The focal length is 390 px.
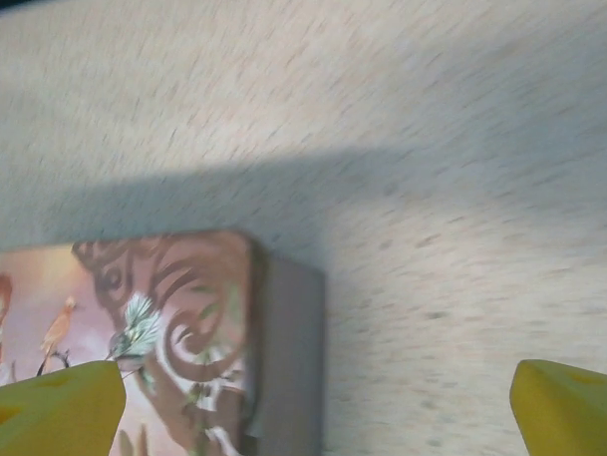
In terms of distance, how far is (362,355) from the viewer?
21.1 centimetres

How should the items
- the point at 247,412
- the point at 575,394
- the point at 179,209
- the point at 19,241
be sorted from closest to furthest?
1. the point at 575,394
2. the point at 247,412
3. the point at 179,209
4. the point at 19,241

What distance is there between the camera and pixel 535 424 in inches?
3.27

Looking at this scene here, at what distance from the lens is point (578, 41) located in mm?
203

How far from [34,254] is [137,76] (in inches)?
8.43

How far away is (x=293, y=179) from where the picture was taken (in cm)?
25.9

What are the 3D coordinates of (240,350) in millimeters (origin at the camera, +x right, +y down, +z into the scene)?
(-24, 46, 146)

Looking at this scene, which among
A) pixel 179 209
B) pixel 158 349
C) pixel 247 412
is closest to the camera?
pixel 247 412

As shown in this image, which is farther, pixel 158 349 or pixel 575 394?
pixel 158 349

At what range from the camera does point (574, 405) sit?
2.79 inches

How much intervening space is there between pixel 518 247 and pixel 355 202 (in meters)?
0.092

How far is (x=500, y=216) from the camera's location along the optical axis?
0.650ft

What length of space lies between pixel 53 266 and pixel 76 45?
331 mm

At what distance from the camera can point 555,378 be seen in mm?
77

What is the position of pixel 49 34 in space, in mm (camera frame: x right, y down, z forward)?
(-296, -225, 460)

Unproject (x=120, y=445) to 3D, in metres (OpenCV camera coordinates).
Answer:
(-0.075, 0.089, 0.158)

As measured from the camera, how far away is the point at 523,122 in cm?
20.5

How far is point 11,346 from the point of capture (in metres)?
0.207

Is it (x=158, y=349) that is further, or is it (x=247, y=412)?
(x=158, y=349)

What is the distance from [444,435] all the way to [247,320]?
11.6 centimetres

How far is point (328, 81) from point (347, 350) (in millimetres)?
176

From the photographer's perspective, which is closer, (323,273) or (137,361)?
(137,361)

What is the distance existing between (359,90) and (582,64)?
0.400 ft
